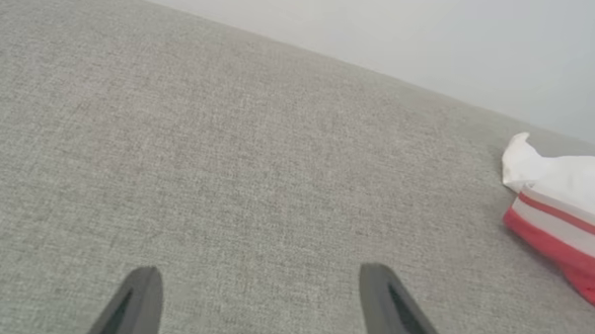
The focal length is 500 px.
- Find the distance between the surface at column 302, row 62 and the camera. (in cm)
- 36.7 centimetres.
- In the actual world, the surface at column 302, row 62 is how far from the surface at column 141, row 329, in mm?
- 301 millimetres.
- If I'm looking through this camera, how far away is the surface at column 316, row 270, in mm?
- 193 millimetres.
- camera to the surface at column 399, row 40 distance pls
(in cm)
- 56.2 centimetres.
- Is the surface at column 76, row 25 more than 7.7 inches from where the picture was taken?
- Yes.
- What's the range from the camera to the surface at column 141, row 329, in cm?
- 8.6 centimetres.
